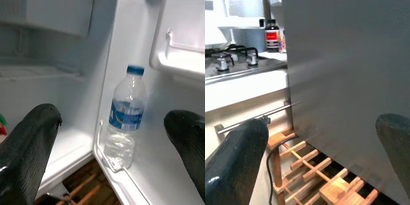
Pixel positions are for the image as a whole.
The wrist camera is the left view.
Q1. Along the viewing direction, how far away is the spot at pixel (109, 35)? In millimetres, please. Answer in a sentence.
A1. By my estimate, the spot at pixel (109, 35) is 399 mm from the camera.

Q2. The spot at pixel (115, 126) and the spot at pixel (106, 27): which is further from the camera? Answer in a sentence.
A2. Given the spot at pixel (115, 126) and the spot at pixel (106, 27), the farther one from the lens is the spot at pixel (106, 27).

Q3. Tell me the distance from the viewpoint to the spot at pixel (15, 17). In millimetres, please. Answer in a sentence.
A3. The depth at the spot at pixel (15, 17) is 329 mm.

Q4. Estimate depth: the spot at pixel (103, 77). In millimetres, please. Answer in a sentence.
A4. The range from the camera to the spot at pixel (103, 77) is 427 mm.

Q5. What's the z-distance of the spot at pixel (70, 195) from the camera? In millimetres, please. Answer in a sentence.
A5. The range from the camera to the spot at pixel (70, 195) is 362 mm.

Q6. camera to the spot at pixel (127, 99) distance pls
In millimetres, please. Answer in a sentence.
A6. The spot at pixel (127, 99) is at a depth of 296 mm.

